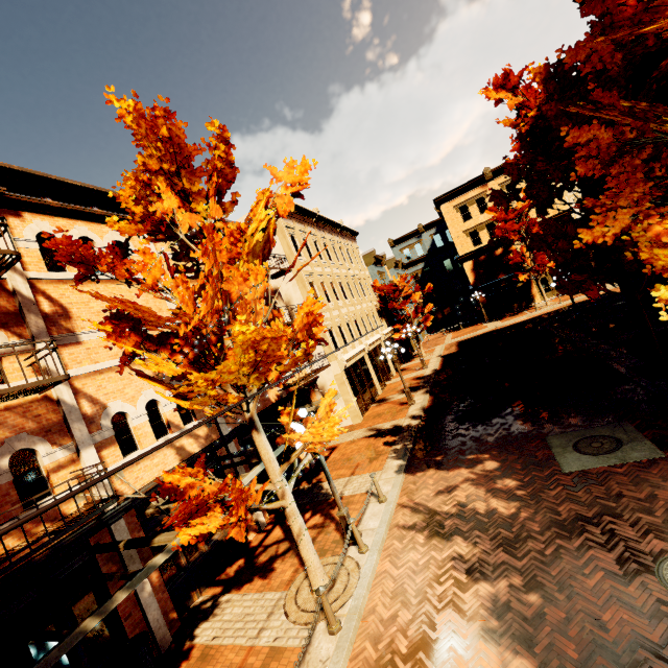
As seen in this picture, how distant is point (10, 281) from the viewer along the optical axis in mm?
7469

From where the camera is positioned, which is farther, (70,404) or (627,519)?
(70,404)

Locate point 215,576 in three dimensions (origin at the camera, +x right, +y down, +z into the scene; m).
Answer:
(-3.38, 6.91, 9.52)

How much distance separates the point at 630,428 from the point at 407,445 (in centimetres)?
686

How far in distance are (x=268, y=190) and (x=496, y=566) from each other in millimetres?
9511

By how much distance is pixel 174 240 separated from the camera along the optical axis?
733 centimetres

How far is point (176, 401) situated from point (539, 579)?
708cm

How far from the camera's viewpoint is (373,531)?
8.74m

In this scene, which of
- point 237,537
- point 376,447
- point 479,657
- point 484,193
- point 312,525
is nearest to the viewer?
point 479,657

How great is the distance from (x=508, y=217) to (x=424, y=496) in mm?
29539

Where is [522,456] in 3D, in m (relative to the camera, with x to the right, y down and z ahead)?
(5.45, 3.55, 9.66)

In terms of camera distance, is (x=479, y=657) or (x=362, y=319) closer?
(x=479, y=657)

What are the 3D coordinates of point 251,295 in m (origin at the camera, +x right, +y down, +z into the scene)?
(-1.71, -0.78, 6.88)

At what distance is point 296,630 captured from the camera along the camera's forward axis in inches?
261

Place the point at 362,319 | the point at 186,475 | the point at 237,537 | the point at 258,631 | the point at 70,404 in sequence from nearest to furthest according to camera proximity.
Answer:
the point at 237,537 → the point at 186,475 → the point at 258,631 → the point at 70,404 → the point at 362,319

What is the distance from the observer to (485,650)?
5.09 metres

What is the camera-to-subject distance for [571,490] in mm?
7637

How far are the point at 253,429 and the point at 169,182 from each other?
211 inches

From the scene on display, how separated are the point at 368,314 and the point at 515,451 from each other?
18.9m

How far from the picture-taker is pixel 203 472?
22.1 ft

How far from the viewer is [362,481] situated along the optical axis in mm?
11711

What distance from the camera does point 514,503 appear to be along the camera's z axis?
312 inches

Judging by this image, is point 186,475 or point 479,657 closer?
point 479,657
